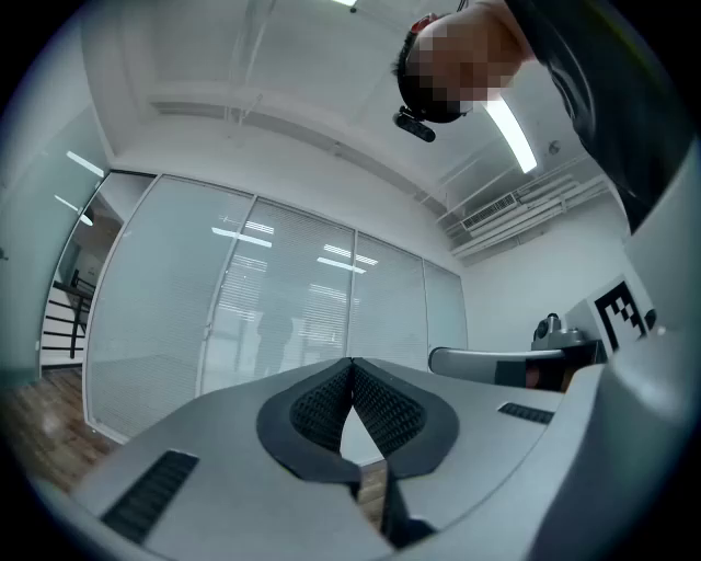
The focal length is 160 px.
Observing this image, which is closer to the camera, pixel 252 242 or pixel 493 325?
pixel 252 242

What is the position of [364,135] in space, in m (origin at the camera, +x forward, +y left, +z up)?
(1.589, -0.168, 1.712)

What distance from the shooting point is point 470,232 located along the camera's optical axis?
2235 mm

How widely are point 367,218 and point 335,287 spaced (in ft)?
3.112

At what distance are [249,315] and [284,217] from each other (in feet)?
2.872

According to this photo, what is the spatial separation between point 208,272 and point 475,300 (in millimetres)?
3375

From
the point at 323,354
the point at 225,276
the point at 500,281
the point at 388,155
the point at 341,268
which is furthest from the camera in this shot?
the point at 500,281

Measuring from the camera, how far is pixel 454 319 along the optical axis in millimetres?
2111

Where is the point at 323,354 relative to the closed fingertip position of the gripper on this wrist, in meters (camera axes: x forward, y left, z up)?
(1.095, 0.211, -0.525)

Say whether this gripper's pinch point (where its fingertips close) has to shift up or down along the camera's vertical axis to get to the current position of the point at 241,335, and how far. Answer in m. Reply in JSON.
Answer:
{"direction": "down", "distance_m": 0.323}

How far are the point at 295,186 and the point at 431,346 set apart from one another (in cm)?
229.8

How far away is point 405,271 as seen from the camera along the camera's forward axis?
1.892m

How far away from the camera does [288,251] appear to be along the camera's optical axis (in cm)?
130.2

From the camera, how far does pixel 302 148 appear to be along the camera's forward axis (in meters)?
1.715

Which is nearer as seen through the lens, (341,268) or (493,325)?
(341,268)

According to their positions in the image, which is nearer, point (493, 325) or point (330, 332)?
point (330, 332)

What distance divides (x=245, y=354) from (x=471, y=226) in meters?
3.116

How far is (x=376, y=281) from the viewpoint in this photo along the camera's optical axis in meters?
1.639

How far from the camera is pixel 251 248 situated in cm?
115.3

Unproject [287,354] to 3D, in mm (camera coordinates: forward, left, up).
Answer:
(1080, 445, -534)

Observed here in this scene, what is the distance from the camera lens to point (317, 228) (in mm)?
1499

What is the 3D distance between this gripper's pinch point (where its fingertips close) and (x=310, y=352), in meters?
1.201

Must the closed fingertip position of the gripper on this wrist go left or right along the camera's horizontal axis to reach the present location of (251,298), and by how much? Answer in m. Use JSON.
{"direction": "left", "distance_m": 0.703}

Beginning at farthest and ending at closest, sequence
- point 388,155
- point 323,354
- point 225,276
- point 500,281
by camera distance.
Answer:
point 500,281 → point 388,155 → point 323,354 → point 225,276

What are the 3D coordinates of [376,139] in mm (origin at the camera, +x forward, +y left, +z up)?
(1627, -315, 1685)

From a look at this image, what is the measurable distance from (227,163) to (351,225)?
141.3 cm

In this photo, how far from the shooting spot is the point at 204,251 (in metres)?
0.960
